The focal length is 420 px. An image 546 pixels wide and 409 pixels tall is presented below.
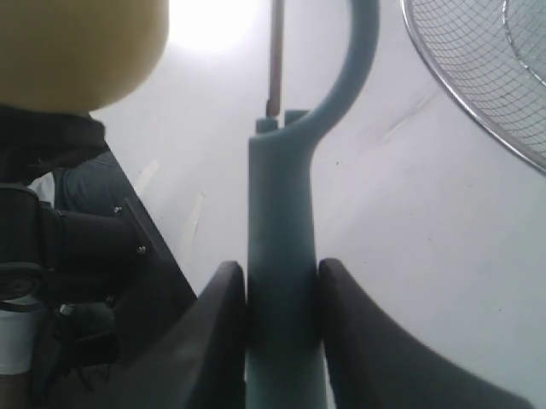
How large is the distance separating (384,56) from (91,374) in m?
0.454

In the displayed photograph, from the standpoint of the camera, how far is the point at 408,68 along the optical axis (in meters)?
0.323

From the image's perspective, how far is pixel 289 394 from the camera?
100 millimetres

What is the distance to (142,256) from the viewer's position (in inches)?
17.54

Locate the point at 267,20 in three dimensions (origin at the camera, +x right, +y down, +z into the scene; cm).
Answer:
(-0.5, -16.8, 42.9)

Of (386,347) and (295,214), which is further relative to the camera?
(295,214)

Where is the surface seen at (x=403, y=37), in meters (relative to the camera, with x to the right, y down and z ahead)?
(0.103, -0.117, 0.332)

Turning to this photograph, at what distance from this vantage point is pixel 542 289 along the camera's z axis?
0.793 ft

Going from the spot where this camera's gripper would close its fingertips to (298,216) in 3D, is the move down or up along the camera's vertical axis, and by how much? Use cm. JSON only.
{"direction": "up", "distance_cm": 2.4}

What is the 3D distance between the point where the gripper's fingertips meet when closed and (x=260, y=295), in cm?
1.5

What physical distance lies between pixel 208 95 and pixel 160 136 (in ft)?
0.267

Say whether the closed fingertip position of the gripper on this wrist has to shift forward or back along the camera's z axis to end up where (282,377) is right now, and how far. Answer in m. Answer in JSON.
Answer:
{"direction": "back", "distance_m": 0.020}

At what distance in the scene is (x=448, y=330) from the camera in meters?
0.264

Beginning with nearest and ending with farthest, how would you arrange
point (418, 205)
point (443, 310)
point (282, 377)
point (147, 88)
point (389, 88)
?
point (282, 377) → point (443, 310) → point (418, 205) → point (389, 88) → point (147, 88)

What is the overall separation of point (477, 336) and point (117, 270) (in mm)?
338

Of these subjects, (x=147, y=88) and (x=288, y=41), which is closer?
(x=288, y=41)

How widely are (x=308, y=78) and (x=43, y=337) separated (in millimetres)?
437

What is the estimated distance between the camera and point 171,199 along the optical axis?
45.3 centimetres

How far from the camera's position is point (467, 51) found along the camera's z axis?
29.8 cm

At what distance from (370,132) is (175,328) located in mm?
272

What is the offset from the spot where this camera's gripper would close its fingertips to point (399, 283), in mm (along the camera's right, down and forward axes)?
(87, 34, 168)

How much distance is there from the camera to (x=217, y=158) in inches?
16.75

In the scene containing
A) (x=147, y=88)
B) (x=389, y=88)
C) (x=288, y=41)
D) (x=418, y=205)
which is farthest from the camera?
(x=147, y=88)

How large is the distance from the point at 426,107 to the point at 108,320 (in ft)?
1.264

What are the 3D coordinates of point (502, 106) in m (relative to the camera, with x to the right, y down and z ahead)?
(0.150, -0.052, 0.276)

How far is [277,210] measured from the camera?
0.110 meters

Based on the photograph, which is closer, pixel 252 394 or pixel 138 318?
pixel 252 394
